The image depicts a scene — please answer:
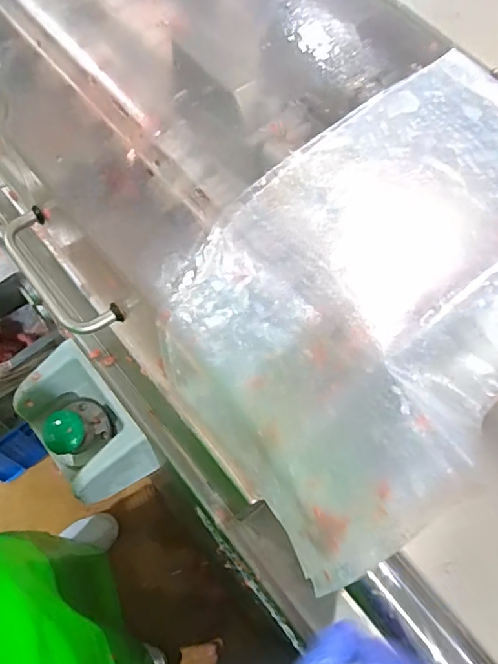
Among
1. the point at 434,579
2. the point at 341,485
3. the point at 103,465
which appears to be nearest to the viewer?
the point at 341,485

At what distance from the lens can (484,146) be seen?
1.046 ft

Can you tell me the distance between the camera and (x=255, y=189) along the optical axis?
0.288 meters

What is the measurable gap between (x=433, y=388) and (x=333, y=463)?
0.212 ft

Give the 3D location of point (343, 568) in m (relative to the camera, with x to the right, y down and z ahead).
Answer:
(0.054, 0.135, 0.281)

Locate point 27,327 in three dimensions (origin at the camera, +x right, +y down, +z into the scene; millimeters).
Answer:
(-535, -10, 1189)

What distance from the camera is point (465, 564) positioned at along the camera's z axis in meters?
0.478

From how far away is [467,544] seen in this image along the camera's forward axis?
488mm

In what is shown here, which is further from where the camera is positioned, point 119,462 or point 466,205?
point 119,462

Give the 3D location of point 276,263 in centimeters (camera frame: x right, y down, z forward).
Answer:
(1.4, -3.6, 27.5)

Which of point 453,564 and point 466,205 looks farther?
point 453,564

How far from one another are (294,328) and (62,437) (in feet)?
1.268

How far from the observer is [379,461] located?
25.5 centimetres

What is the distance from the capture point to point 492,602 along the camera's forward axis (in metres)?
0.465

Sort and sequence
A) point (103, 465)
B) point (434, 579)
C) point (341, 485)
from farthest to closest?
point (103, 465), point (434, 579), point (341, 485)

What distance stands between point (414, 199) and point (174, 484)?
1.155 m

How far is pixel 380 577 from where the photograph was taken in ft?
1.250

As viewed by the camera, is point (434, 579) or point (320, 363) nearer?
point (320, 363)

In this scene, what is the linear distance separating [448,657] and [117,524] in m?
1.048

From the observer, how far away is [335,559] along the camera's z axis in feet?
0.925

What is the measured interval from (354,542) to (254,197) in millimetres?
197

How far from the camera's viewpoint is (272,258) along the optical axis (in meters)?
0.276

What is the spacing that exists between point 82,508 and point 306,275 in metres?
1.208
